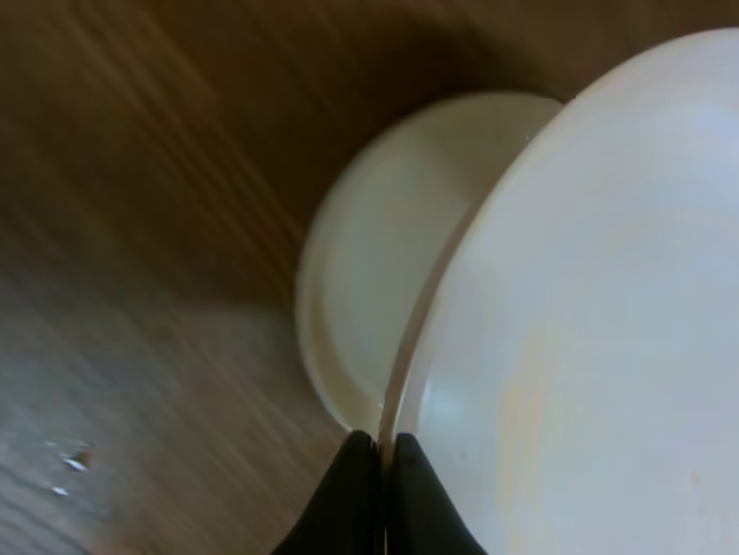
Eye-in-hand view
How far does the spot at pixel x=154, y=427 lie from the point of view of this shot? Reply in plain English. Looking through the camera, the spot at pixel x=154, y=427 is about 235 millimetres away.
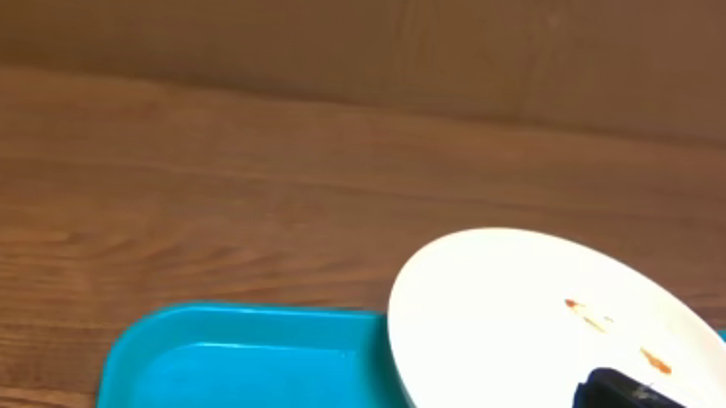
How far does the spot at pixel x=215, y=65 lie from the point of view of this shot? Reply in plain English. Looking through the camera, the spot at pixel x=215, y=65 is about 595 millimetres away.
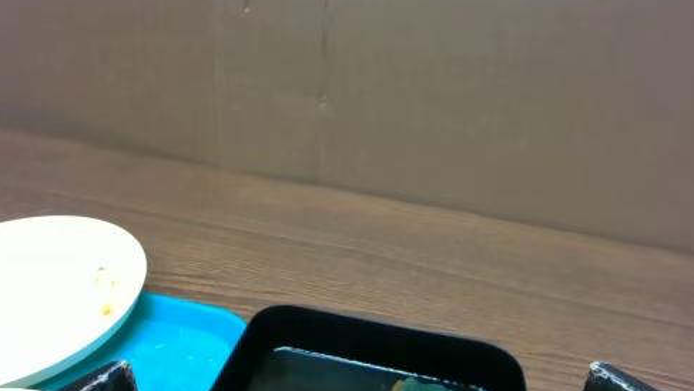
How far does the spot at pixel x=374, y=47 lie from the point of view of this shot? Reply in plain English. Looking through the camera, the spot at pixel x=374, y=47 is about 574 millimetres away.
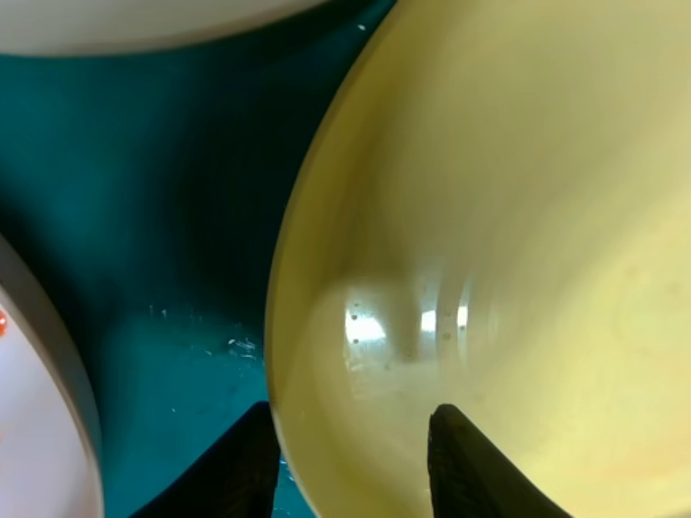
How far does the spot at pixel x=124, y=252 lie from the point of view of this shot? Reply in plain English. Looking through the camera, the spot at pixel x=124, y=252 is about 97 millimetres away.
